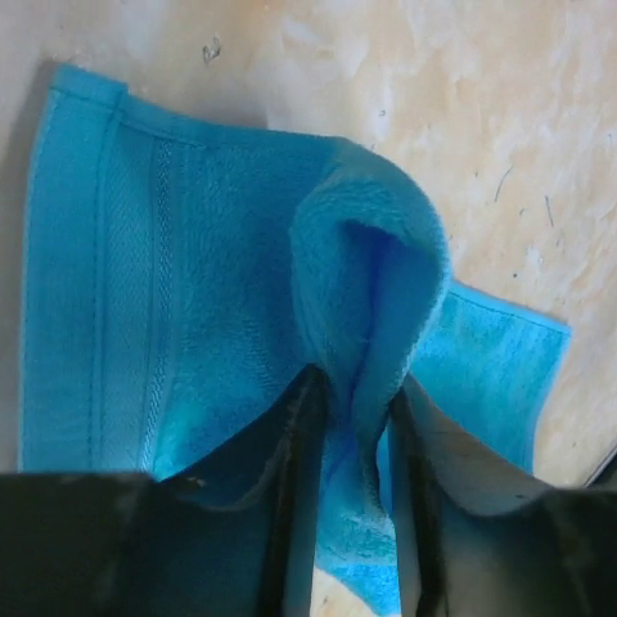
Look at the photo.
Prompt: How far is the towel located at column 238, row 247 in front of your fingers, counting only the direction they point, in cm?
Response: 2.7

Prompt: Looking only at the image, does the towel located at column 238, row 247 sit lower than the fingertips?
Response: no

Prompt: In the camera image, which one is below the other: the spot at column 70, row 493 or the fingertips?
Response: the spot at column 70, row 493

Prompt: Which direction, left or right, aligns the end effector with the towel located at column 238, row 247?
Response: left

